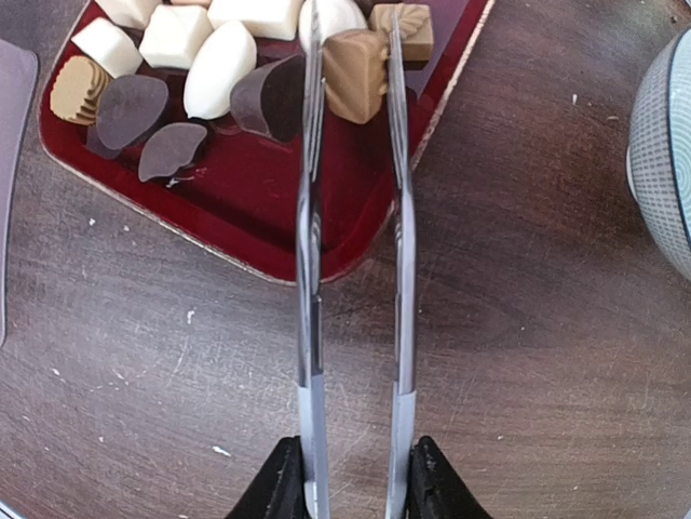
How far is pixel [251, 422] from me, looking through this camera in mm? ~151 millimeters.
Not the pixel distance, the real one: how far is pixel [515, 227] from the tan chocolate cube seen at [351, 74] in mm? ~89 millimeters.
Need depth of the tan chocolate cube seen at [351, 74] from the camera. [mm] ~105 millimeters.
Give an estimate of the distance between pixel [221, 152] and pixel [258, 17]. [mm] ~56 millimeters.
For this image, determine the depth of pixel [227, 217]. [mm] ~139 millimeters.
